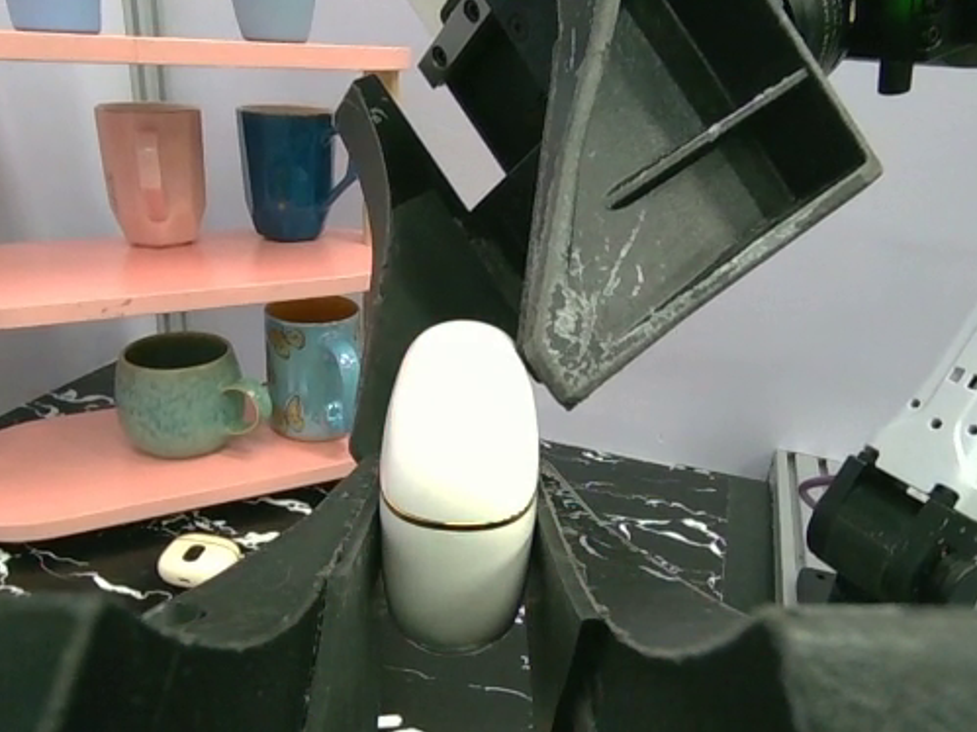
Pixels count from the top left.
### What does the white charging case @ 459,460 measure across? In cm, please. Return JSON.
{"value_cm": 2.2}

